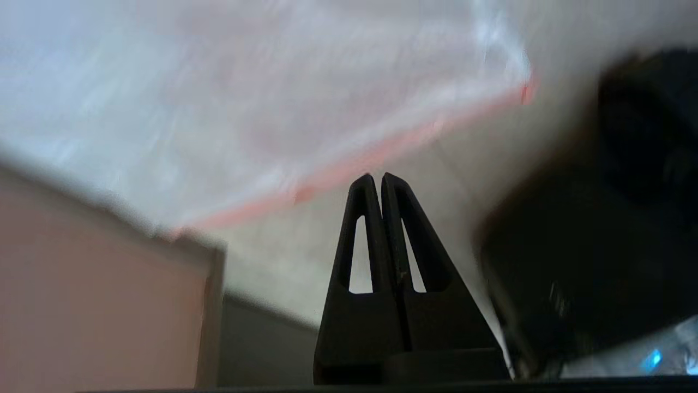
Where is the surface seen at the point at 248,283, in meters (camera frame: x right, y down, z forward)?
(-0.161, 0.131, 0.567)

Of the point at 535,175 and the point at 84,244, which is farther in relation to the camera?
the point at 535,175

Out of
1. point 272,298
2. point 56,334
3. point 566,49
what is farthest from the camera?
point 272,298

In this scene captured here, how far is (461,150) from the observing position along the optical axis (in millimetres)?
445

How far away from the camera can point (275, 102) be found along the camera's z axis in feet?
1.140

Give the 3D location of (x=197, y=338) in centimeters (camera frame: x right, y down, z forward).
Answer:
(-16.6, 15.1, 38.6)

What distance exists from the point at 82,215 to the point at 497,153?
1.550 feet

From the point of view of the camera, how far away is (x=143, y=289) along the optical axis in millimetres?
364

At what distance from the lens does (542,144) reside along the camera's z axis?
440 mm

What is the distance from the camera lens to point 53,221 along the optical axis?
33.2 cm

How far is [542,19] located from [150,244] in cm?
48.1

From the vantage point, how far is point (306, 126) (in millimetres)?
373

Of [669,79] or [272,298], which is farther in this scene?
[272,298]

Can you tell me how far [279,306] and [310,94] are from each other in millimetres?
416

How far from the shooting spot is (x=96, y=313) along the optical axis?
0.317 meters

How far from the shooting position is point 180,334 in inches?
14.57

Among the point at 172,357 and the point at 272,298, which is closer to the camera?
the point at 172,357

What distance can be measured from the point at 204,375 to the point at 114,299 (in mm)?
121

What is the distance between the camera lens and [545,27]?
1.188ft

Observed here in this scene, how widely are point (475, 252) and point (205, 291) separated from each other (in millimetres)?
388

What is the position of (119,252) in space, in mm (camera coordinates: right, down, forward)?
(-238, 54, 365)

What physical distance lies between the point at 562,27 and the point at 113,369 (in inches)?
21.18

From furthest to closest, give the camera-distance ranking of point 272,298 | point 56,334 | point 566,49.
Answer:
1. point 272,298
2. point 566,49
3. point 56,334
